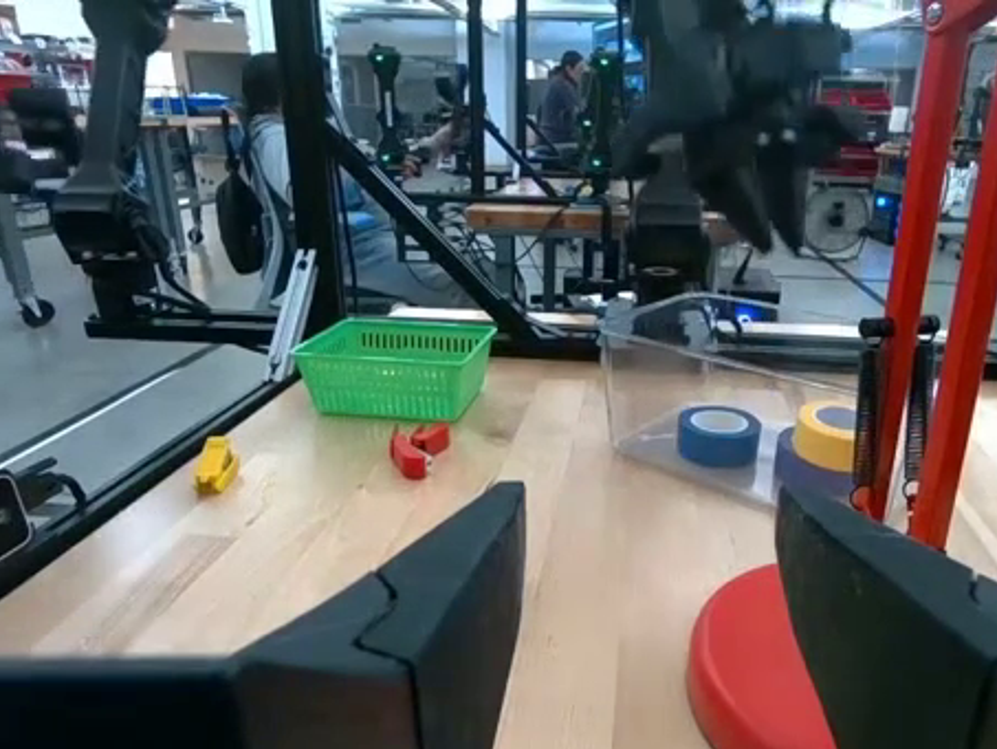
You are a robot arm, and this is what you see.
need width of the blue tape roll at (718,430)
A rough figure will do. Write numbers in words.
Six centimetres.
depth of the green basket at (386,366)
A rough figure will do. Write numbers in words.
Fifty-eight centimetres.
